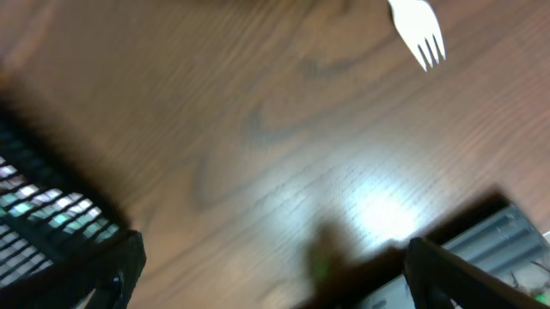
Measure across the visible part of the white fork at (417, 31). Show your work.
True span ≈ 2.7 cm
Edges: (402, 37), (438, 24)
Span in pixels = √((438 - 402)² + (37 - 24)²) = 38 px
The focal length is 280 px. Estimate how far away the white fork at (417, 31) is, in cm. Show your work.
Distance from the camera = focal length · true span / span in pixels = 280 · 2.7 / 38 = 19.9 cm
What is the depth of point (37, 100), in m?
0.275
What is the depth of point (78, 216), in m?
0.264
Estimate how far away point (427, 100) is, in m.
0.227
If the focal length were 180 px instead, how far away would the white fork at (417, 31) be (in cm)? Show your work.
Distance from the camera = focal length · true span / span in pixels = 180 · 2.7 / 38 = 12.8 cm
